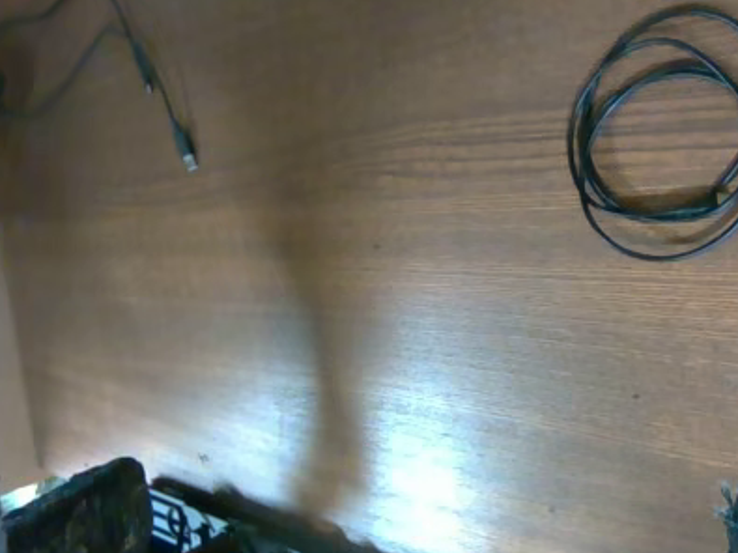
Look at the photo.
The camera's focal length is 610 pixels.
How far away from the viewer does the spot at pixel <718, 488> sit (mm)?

329 mm from the camera.

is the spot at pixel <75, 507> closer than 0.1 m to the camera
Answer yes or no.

yes

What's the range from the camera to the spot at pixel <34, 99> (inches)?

Depth: 33.0 in.

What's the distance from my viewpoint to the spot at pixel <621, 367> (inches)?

Depth: 14.1 in.

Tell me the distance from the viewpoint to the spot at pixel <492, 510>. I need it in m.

Around 0.442 m.

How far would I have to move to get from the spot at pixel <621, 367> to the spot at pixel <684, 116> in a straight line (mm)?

Roughly 152 mm in a straight line.

